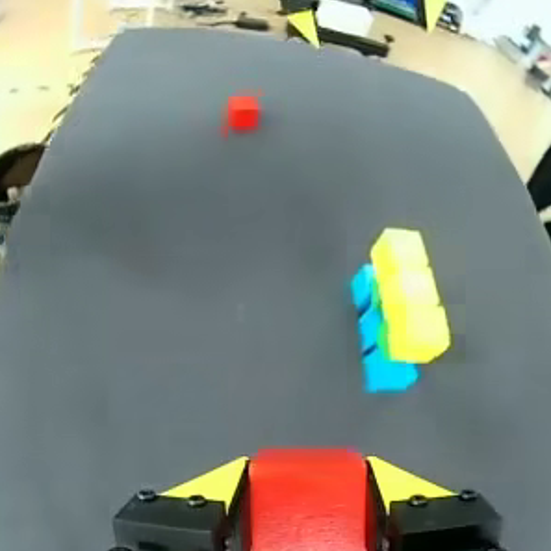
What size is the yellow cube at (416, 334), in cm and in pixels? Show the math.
Physical size ~ 4.4 cm
Endpoints: (386, 334), (449, 334)
Size in pixels = 449 - 386 = 63 px
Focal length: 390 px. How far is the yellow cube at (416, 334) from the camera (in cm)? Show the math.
Distance = focal length * physical size / size in pixels = 390 * 4.4 / 63 = 27.2 cm
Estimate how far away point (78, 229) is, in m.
0.299
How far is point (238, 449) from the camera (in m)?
0.268
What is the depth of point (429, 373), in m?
0.347
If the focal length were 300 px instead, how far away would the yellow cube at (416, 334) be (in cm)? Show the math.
Distance = focal length * physical size / size in pixels = 300 * 4.4 / 63 = 21.0 cm
